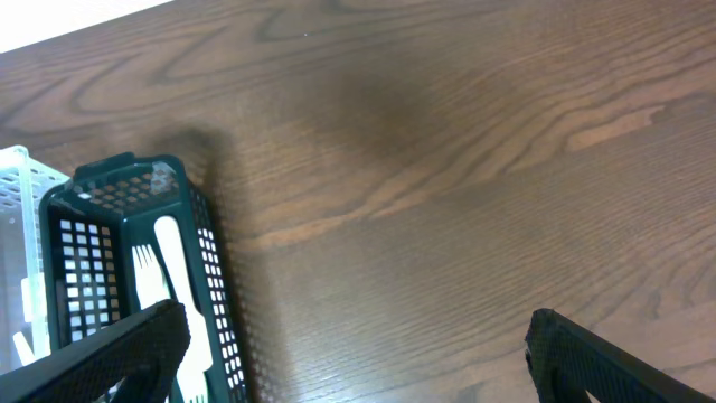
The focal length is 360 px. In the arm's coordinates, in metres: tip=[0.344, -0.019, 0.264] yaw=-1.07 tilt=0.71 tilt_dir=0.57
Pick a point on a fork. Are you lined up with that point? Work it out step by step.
Fork: at (152, 289)
Going straight down, the gripper lands at: (373, 310)
Error right in the picture ~ -0.221 m
Error up in the picture ~ 0.019 m
Picture right, in the arm's axes = (cos(yaw), sin(yaw)) = (cos(-1.07), sin(-1.07)) = (0.480, -0.877)
Picture up, in the arm's axes = (-sin(yaw), cos(yaw)) = (0.877, 0.480)
Move = error right * picture right + error up * picture up = -0.221 * (0.480, -0.877) + 0.019 * (0.877, 0.480) = (-0.089, 0.203) m
New position = tip + move = (0.344, -0.019) + (-0.089, 0.203) = (0.255, 0.184) m
Distance to move = sqrt((-0.089)**2 + 0.203**2) = 0.222 m
Lined up (within 0.02 m)? 0.222 >= 0.02, so no
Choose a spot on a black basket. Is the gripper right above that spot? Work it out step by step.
Black basket: at (101, 211)
Going straight down, the gripper lands at: (373, 310)
Error right in the picture ~ -0.266 m
Error up in the picture ~ 0.093 m
Picture right, in the arm's axes = (cos(yaw), sin(yaw)) = (cos(-1.07), sin(-1.07)) = (0.480, -0.877)
Picture up, in the arm's axes = (-sin(yaw), cos(yaw)) = (0.877, 0.480)
Move = error right * picture right + error up * picture up = -0.266 * (0.480, -0.877) + 0.093 * (0.877, 0.480) = (-0.046, 0.278) m
New position = tip + move = (0.344, -0.019) + (-0.046, 0.278) = (0.298, 0.259) m
Distance to move = sqrt((-0.046)**2 + 0.278**2) = 0.282 m
Lined up (within 0.02 m)? 0.282 >= 0.02, so no
